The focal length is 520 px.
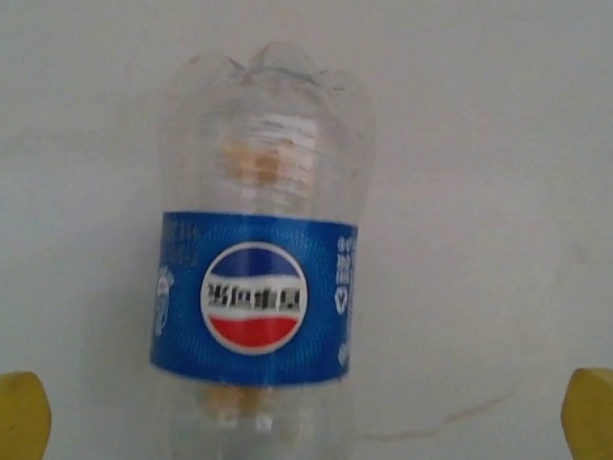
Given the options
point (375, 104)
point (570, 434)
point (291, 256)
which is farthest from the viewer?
point (375, 104)

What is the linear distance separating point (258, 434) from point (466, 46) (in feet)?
0.53

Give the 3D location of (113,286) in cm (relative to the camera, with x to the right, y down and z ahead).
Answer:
(-6.5, 1.9, 17.3)

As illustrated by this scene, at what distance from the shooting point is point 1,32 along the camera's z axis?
0.17m

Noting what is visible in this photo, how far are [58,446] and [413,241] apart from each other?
141mm

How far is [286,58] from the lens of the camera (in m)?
0.19

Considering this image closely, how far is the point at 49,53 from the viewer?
6.72 inches

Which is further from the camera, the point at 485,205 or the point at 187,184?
the point at 485,205

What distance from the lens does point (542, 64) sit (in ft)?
0.69

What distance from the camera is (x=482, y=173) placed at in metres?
0.20

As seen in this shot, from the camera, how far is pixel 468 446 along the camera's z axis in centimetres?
19.8

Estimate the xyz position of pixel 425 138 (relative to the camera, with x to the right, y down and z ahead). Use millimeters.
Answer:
(46, -35, 198)

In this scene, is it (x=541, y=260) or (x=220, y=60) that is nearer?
(x=220, y=60)

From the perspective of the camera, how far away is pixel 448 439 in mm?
197

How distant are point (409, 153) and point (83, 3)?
129 mm

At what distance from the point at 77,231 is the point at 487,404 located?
16.3cm

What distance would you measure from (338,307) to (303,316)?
0.01 m

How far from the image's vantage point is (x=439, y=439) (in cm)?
19.6

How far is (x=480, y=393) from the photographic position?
200 mm

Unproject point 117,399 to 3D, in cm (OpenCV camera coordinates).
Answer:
(-6.3, 5.6, 17.3)

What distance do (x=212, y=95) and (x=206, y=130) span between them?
0.01 meters

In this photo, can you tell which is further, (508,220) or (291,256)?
(508,220)

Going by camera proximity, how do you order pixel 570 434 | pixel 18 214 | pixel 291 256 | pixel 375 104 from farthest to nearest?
pixel 375 104 → pixel 18 214 → pixel 291 256 → pixel 570 434
